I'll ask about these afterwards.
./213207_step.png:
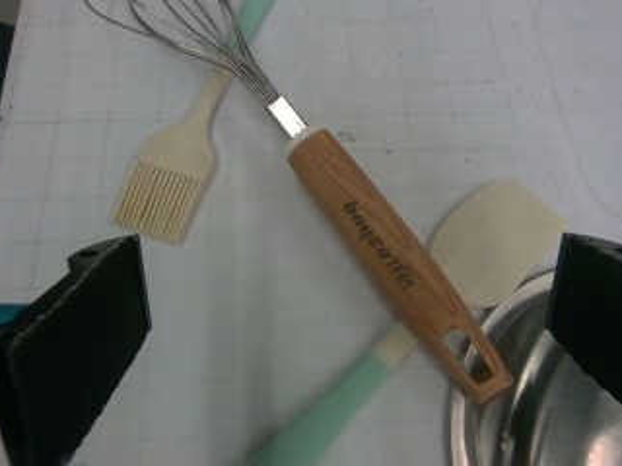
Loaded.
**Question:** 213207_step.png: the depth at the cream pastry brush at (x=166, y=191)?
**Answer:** ~7.1 inches

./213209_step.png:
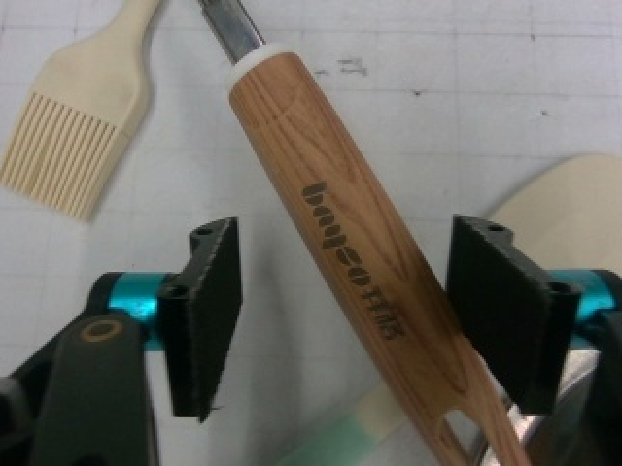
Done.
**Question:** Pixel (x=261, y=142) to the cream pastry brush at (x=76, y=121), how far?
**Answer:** ~2.4 inches

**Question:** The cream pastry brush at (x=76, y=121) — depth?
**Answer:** ~4.7 inches

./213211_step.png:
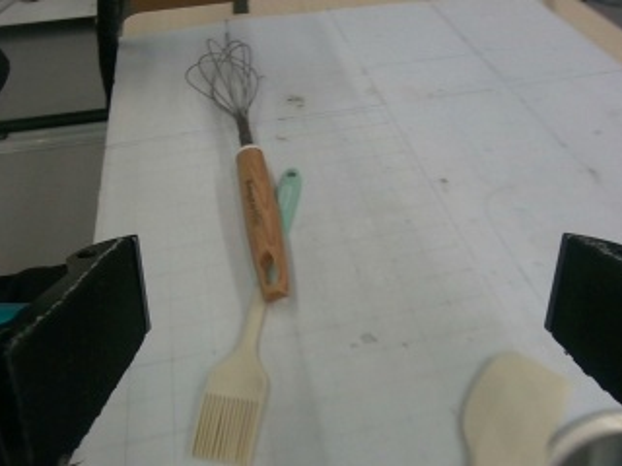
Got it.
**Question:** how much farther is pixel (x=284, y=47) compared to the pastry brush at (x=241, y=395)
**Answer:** ~9.2 inches

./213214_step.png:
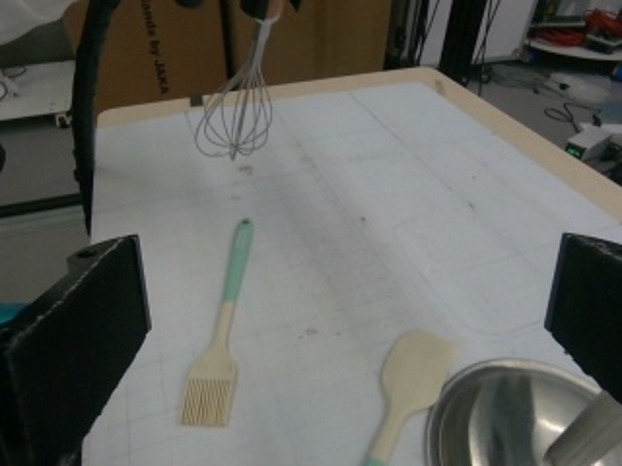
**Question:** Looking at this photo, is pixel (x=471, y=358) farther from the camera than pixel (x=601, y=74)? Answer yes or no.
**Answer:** no

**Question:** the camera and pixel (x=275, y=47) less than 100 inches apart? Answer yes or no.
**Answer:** yes

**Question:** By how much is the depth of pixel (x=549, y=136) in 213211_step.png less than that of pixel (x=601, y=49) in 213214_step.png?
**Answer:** 77.3 inches

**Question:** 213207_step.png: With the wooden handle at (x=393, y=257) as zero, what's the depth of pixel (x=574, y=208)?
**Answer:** ~1.5 inches

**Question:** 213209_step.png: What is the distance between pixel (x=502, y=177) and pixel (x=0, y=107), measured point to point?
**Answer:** ~6.0 inches

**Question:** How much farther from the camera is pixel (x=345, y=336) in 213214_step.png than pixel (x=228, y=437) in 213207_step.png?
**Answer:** 6.4 inches

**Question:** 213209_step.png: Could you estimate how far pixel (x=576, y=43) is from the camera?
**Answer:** ~5.1 inches

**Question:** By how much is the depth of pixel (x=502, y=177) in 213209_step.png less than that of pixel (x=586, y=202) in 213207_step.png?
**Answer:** 3.0 inches

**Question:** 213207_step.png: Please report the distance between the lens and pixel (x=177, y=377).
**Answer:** ~6.4 inches

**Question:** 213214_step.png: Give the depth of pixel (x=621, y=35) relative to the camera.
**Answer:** ~91.0 inches

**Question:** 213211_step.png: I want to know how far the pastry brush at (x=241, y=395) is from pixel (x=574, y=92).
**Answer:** ~15.8 inches

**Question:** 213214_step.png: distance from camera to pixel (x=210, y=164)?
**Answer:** ~19.7 inches

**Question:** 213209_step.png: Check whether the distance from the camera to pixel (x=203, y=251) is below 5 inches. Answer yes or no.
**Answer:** yes

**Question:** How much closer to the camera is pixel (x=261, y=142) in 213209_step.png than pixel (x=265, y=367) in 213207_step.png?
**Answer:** 2.6 inches

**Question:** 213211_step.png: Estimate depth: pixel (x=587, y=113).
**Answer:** ~15.0 inches

